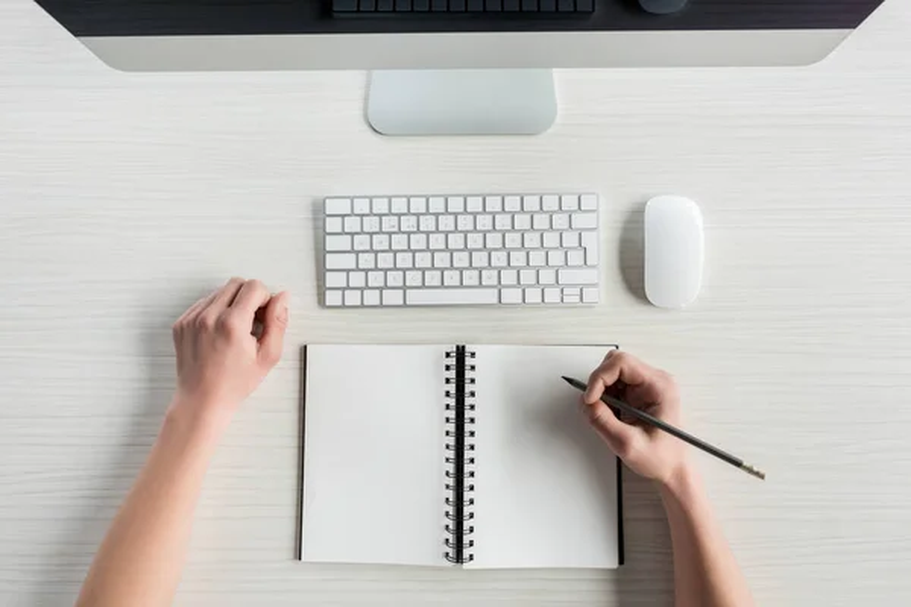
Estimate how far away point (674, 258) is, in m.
0.783
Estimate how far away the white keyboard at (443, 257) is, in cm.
80.1
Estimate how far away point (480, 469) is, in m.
0.775
